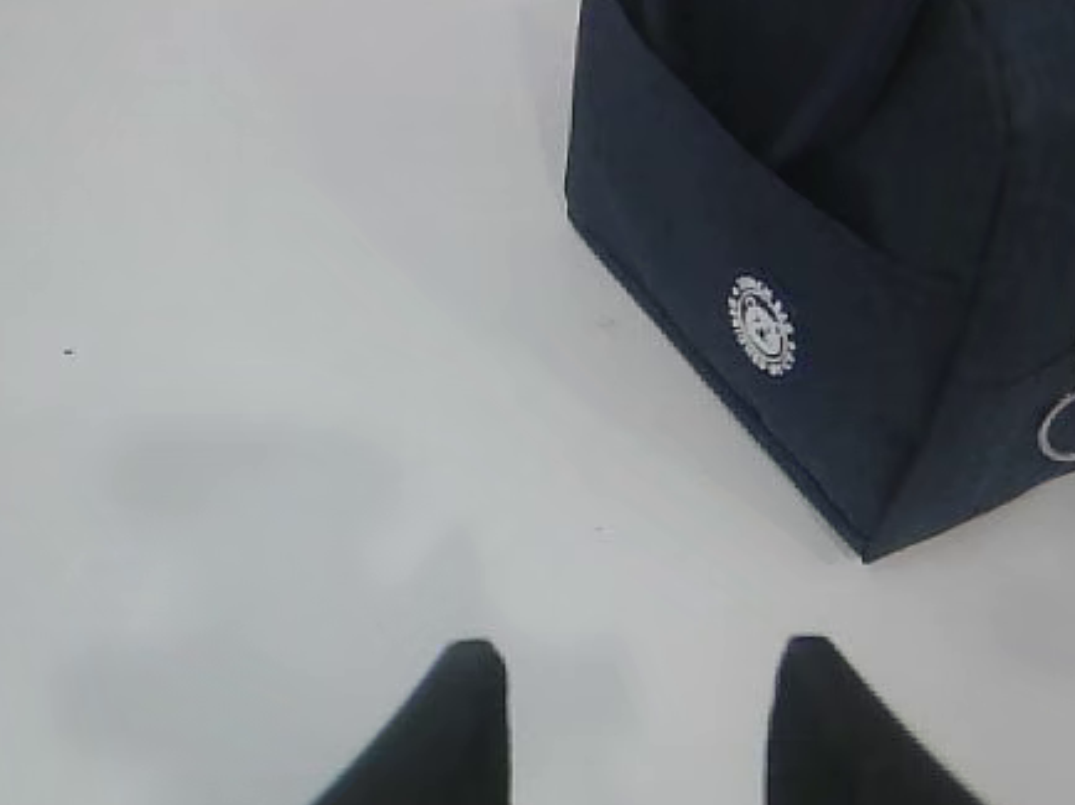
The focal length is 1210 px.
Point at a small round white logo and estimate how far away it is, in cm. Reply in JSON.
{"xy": [766, 333], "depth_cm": 38.8}
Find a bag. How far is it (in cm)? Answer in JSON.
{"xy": [925, 122], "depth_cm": 30.3}
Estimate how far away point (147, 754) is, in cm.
35.9
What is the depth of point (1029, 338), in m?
0.33
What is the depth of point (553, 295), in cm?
48.3
